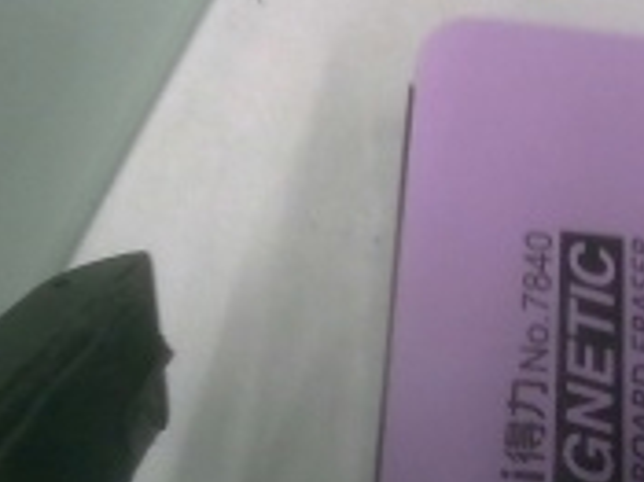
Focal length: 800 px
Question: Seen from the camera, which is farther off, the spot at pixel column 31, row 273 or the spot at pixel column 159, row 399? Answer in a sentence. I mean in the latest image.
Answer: It's the spot at pixel column 31, row 273.

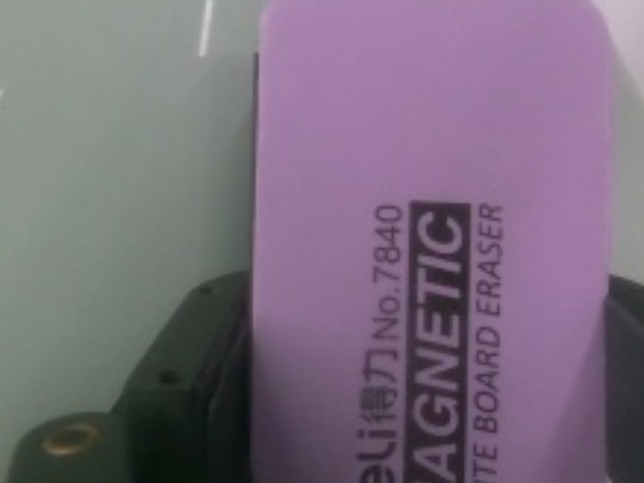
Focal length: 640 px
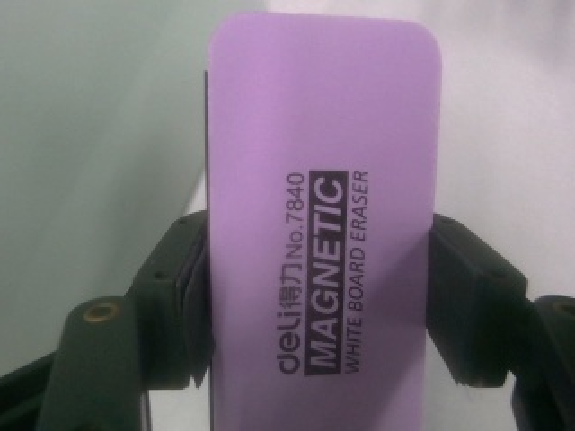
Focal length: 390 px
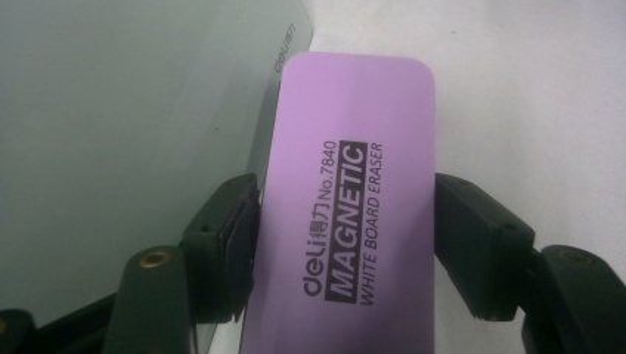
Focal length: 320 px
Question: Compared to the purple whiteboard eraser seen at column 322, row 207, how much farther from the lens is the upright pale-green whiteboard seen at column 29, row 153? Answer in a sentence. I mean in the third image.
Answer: That's about 91 mm.

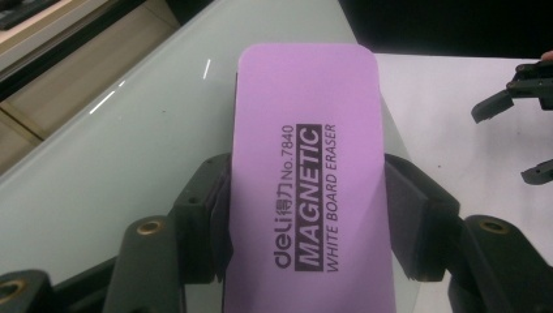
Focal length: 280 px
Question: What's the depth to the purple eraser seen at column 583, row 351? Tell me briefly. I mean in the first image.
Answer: Close to 99 mm.

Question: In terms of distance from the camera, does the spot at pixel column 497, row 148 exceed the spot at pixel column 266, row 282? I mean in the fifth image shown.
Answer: yes

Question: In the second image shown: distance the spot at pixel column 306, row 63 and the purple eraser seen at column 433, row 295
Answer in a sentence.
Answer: I get 35 mm.

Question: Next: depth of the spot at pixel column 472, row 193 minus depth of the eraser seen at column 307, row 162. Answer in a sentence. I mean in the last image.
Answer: It's 239 mm farther away.

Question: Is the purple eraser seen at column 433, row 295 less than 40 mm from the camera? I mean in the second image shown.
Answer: no

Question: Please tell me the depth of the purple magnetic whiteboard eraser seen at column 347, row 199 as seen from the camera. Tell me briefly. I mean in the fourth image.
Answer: 82 mm, roughly.

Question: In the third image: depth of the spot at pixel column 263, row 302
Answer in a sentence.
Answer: It's about 82 mm away.

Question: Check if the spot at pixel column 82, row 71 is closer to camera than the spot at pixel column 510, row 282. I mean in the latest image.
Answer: no

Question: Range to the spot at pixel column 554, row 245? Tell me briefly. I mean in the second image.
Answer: Maybe 83 mm.

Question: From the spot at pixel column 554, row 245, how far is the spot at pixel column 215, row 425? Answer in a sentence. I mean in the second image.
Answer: That's roughly 49 mm.

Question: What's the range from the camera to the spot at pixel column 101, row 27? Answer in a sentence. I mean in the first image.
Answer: The depth is 127 mm.

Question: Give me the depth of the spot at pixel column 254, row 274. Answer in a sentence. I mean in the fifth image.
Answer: I'd say 75 mm.

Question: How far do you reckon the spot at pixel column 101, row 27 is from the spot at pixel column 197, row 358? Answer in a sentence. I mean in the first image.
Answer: I get 53 mm.

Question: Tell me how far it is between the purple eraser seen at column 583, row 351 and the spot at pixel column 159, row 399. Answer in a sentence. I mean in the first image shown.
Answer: My estimate is 52 mm.

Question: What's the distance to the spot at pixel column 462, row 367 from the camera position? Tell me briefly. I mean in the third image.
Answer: 76 mm from the camera.

